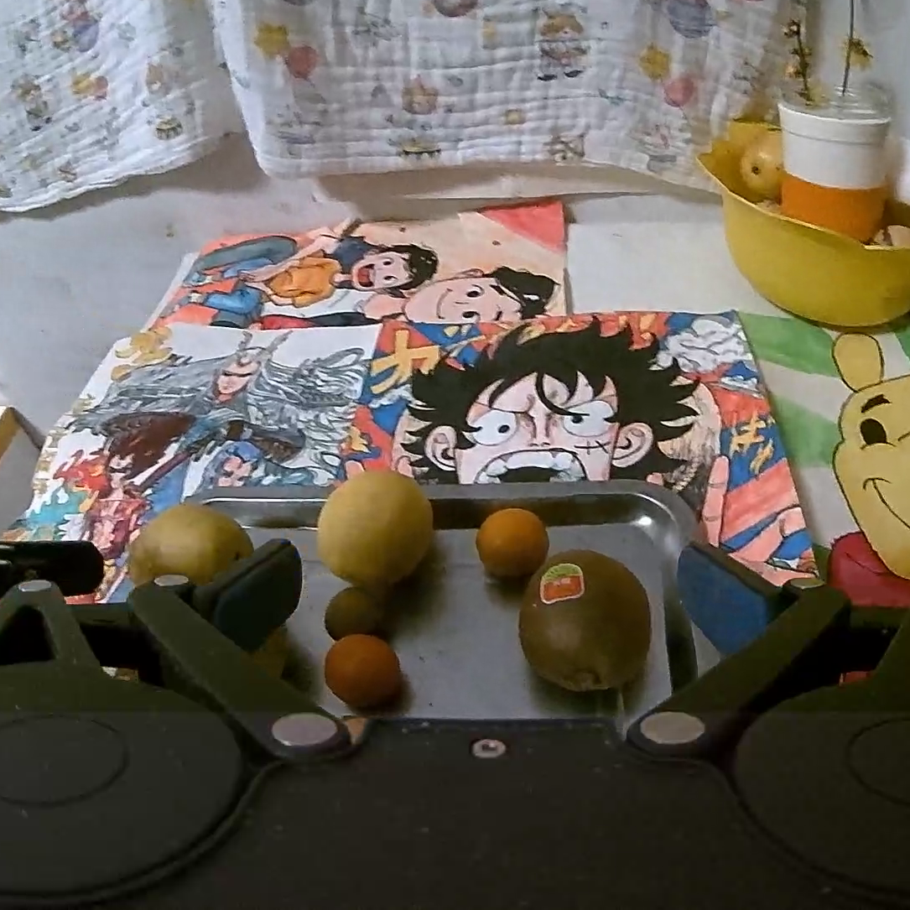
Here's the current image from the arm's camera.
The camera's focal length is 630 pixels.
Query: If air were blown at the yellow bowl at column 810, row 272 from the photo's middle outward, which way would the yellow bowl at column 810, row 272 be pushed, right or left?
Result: Right.
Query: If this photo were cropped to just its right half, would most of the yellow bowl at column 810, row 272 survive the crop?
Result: Yes.
